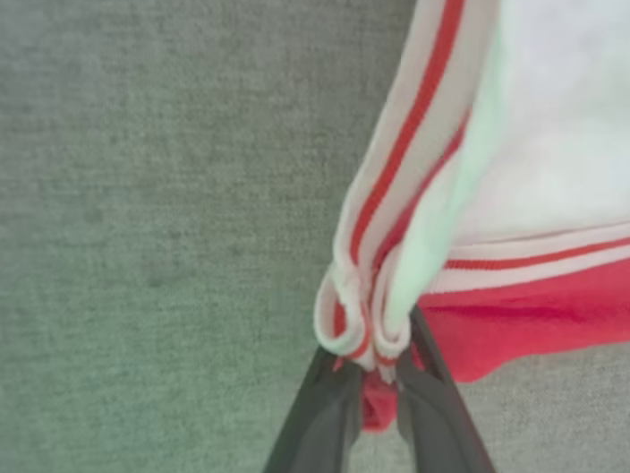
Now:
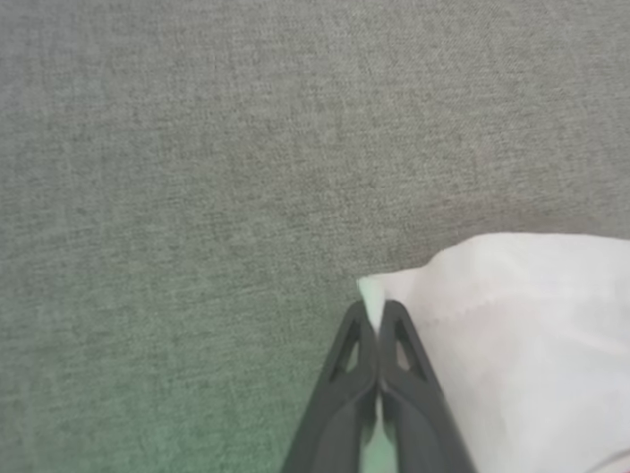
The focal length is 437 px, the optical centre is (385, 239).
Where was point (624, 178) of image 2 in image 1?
out of view
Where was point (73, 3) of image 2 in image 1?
out of view
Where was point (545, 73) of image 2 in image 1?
out of view
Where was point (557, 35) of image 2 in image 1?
out of view
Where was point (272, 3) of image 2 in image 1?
out of view
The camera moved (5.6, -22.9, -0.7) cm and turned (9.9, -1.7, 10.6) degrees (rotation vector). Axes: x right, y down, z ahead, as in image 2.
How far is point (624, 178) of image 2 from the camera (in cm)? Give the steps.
Same point in image 1: out of view, so can't triangulate
Depth: about 16.0 cm
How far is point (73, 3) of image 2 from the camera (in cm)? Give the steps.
Same point in image 1: out of view, so can't triangulate
Depth: about 13.2 cm
